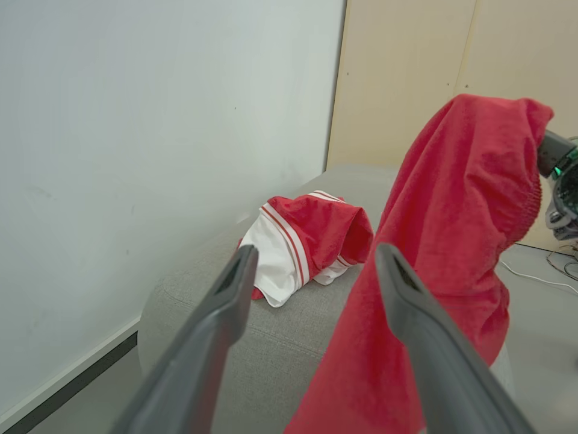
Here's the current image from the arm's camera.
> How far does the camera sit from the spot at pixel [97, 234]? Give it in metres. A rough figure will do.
In camera coordinates, the spot at pixel [97, 234] has a depth of 0.60 m.
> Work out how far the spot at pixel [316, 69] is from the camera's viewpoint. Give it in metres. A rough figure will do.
The spot at pixel [316, 69] appears at a camera distance of 1.35 m.
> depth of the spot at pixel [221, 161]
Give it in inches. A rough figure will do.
The distance from the camera to the spot at pixel [221, 161] is 35 in.
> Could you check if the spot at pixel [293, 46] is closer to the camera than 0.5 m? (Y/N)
N
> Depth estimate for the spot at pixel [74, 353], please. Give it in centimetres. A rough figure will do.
The distance from the camera to the spot at pixel [74, 353] is 60 cm.
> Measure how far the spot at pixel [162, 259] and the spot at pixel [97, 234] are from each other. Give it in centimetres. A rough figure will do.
The spot at pixel [97, 234] lies at a distance from the spot at pixel [162, 259] of about 20 cm.
